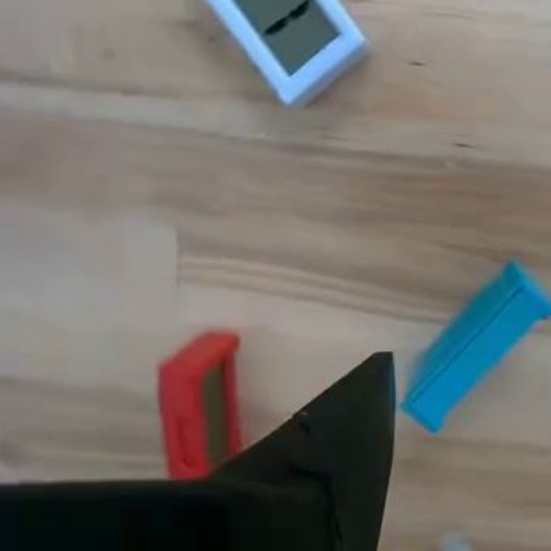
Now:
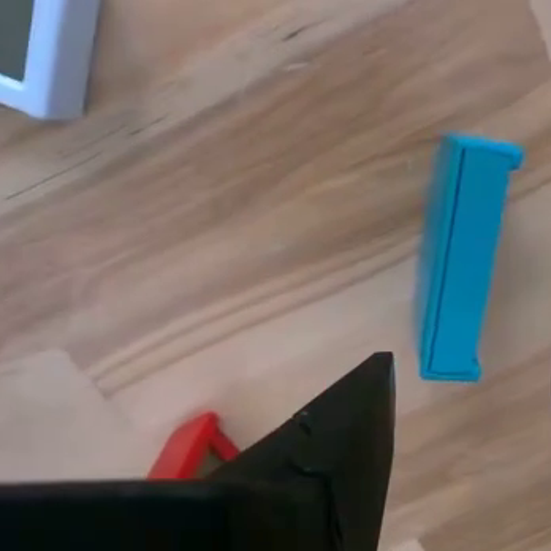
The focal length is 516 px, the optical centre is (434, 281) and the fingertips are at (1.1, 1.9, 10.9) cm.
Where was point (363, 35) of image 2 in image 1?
[505, 174]
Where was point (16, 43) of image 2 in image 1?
[302, 54]
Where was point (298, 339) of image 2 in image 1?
[328, 327]
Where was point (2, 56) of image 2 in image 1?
[289, 55]
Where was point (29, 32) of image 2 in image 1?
[315, 54]
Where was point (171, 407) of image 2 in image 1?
[212, 316]
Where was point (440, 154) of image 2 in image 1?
[502, 272]
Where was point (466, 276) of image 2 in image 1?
[474, 362]
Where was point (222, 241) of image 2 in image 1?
[329, 235]
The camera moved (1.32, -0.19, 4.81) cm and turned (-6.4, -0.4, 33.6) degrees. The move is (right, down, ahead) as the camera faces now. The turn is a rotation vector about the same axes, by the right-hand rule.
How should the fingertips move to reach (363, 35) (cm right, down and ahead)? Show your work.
Same point in image 1: (505, 174)
Lens distortion: small
Without the rotation = (505, 174) rotated by (6.4, 0.4, -33.6) degrees = (421, 92)
Disparity in x = 421 - 363 = 58 px
Pixels from centre = 421 - 434 = -13 px
Depth = (focal length · move right - pixels from centre · move ahead) / disparity = (516 · 1.32 - (-13) · 4.81) / 58 = (681.12 - (-62.53)) / 58 = 743.65 / 58 = 12.8 cm
Right of the camera = (x - centre x) · depth / focal length = (363 - 434) · 12.8 / 516 = -1.8 cm
Down from the camera = (y - centre y) · depth / focal length = (35 - 281) · 12.8 / 516 = -6.1 cm
From the fingertips = (right, down, depth) - fingertips = (-1.8, -6.1, 12.8) - (1.1, 1.9, 10.9) = (-2.9, -8.0, 1.9) cm
Between the fingers? no
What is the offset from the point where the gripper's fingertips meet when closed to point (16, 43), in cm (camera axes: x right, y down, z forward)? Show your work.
Same point in image 1: (302, 54)
Lens distortion: small
Without the rotation = (302, 54) rotated by (6.4, 0.4, -33.6) degrees = (175, 103)
Disparity in x = 175 - 16 = 159 px
Pixels from centre = 175 - 434 = -259 px
Depth = (focal length · move right - pixels from centre · move ahead) / disparity = (516 · 1.32 - (-259) · 4.81) / 159 = (681.12 - (-1245.79)) / 159 = 1926.91 / 159 = 12.1 cm
Right of the camera ≈ -10.0 cm
Down from the camera ≈ -5.7 cm
From the fingertips = (right, down, depth) - fingertips = (-10.0, -5.7, 12.1) - (1.1, 1.9, 10.9) = (-11.1, -7.6, 1.2) cm
Between the fingers? no
